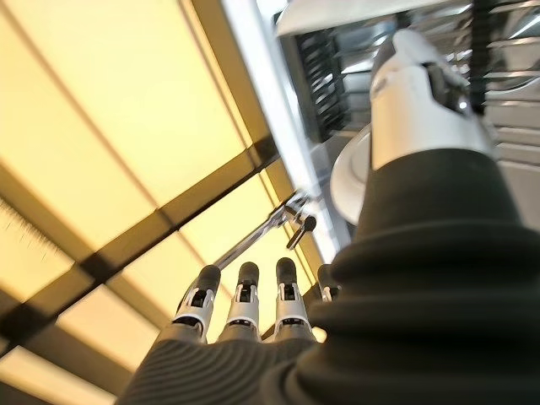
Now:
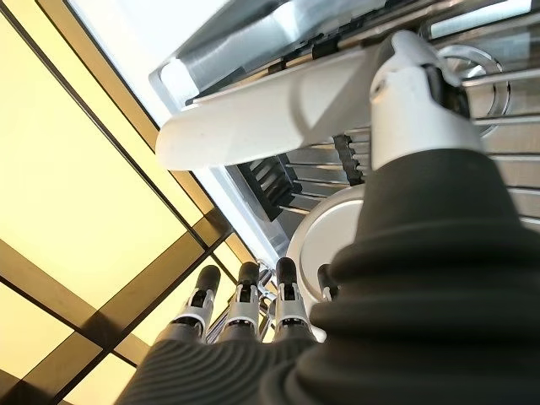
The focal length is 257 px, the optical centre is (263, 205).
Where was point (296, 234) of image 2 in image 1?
[347, 145]
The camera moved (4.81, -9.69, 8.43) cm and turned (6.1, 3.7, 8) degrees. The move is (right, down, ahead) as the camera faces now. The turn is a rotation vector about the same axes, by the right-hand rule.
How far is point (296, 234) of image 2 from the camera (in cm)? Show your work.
Match in image 1: (347, 145)
Lens distortion: small
Without the rotation = (347, 145) rotated by (-6.1, -3.7, -8) degrees = (321, 165)
Shift in y = 165 - 234 = -69 px
Pixels from centre = 165 - 205 = -40 px
Depth = (focal length · move down - pixels from centre · move ahead) / shift = (257 · (-9.69) - (-40) · 8.43) / (-69) = (-2490.33 - (-337.2)) / (-69) = -2153.13 / (-69) = 31.2 cm
